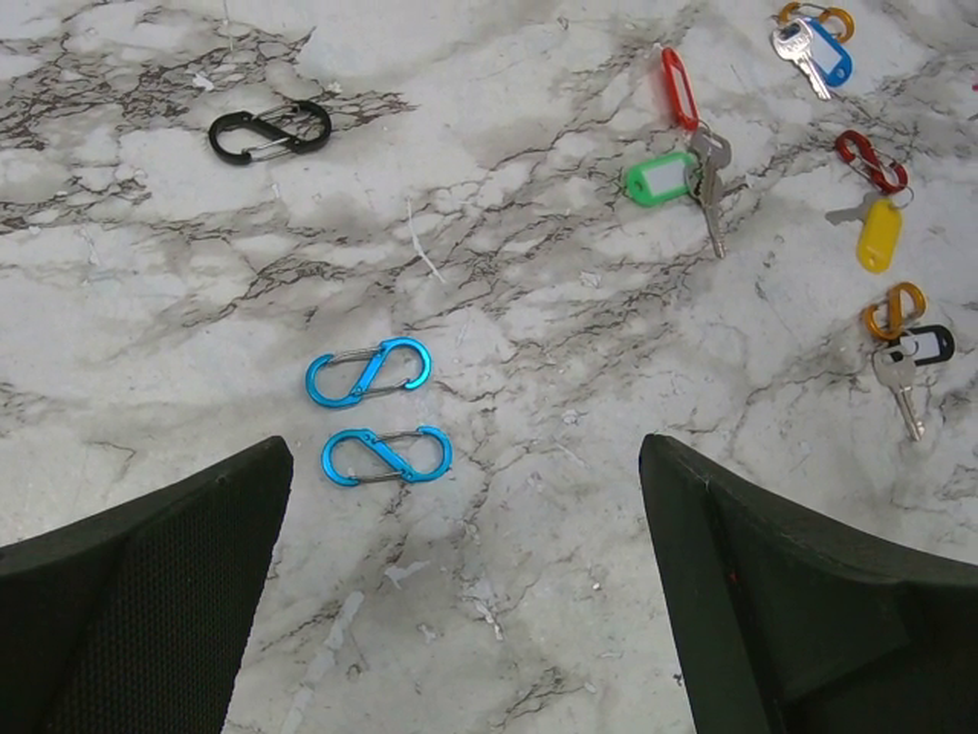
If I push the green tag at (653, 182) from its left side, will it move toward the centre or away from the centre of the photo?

Away from the centre

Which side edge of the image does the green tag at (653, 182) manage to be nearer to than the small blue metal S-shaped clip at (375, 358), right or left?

Right

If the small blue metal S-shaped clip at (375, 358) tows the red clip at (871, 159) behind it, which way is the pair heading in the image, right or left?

Left

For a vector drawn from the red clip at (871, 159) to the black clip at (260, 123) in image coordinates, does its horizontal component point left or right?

Left

